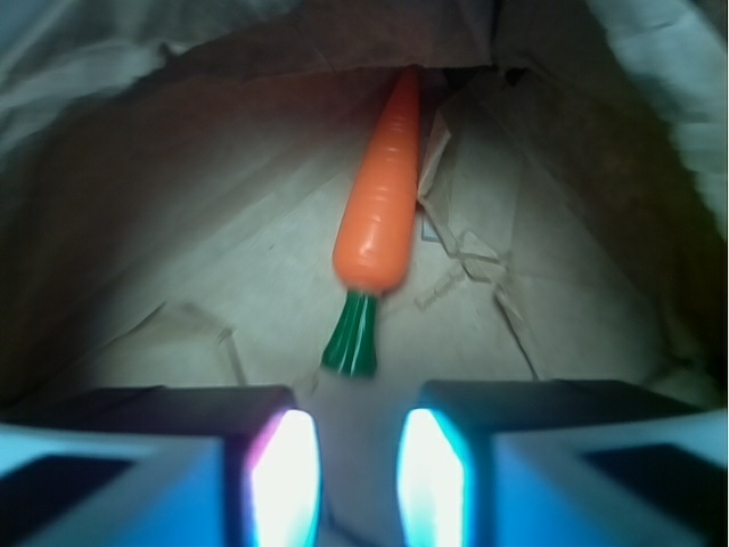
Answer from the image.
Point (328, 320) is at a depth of 6.1 inches.
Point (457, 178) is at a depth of 6.2 inches.
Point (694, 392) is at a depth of 5.8 inches.
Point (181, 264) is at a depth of 6.1 inches.
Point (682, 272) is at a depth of 5.8 inches.
